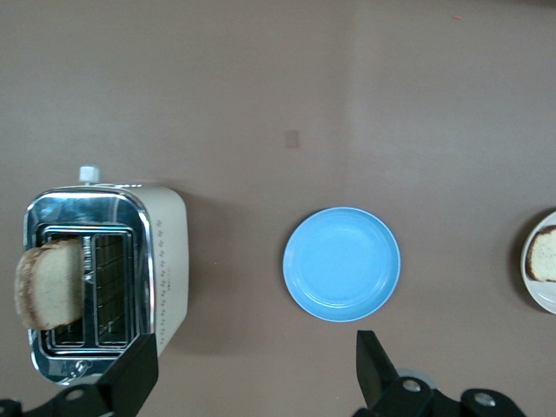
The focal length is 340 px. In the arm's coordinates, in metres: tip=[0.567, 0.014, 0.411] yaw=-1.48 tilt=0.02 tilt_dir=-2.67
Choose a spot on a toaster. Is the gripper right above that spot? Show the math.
Toaster: at (130, 226)
Where the gripper would land: (273, 223)
Error right in the picture ≈ -0.164 m
Error up in the picture ≈ 0.026 m
Picture right, in the arm's axes = (cos(yaw), sin(yaw)) = (cos(-1.48), sin(-1.48)) = (0.091, -0.996)
Picture up, in the arm's axes = (-sin(yaw), cos(yaw)) = (0.996, 0.091)
Move = error right × picture right + error up × picture up = -0.164 × (0.091, -0.996) + 0.026 × (0.996, 0.091) = (0.011, 0.166) m
Target = tip + move = (0.567, 0.014) + (0.011, 0.166) = (0.578, 0.180) m
Length of the move = √(0.011² + 0.166²) = 0.166 m
Lined up (within 0.02 m)? 0.166 ≥ 0.02, so no
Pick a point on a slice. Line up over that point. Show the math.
Slice: at (49, 273)
Where the gripper would land: (273, 223)
Error right in the picture ≈ -0.248 m
Error up in the picture ≈ -0.022 m
Picture right, in the arm's axes = (cos(yaw), sin(yaw)) = (cos(-1.48), sin(-1.48)) = (0.091, -0.996)
Picture up, in the arm's axes = (-sin(yaw), cos(yaw)) = (0.996, 0.091)
Move = error right × picture right + error up × picture up = -0.248 × (0.091, -0.996) + (-0.022) × (0.996, 0.091) = (-0.044, 0.245) m
Target = tip + move = (0.567, 0.014) + (-0.044, 0.245) = (0.523, 0.259) m
Length of the move = √((-0.044)² + 0.245²) = 0.249 m
Lined up before moving (within 0.02 m)? 0.249 ≥ 0.02, so no
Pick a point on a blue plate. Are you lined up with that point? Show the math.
Blue plate: at (342, 264)
Where the gripper would land: (273, 223)
Error right in the picture ≈ 0.118 m
Error up in the picture ≈ -0.074 m
Picture right, in the arm's axes = (cos(yaw), sin(yaw)) = (cos(-1.48), sin(-1.48)) = (0.091, -0.996)
Picture up, in the arm's axes = (-sin(yaw), cos(yaw)) = (0.996, 0.091)
Move = error right × picture right + error up × picture up = 0.118 × (0.091, -0.996) + (-0.074) × (0.996, 0.091) = (-0.063, -0.124) m
Target = tip + move = (0.567, 0.014) + (-0.063, -0.124) = (0.504, -0.110) m
Length of the move = √((-0.063)² + (-0.124)²) = 0.139 m
Lined up (within 0.02 m)? 0.139 ≥ 0.02, so no
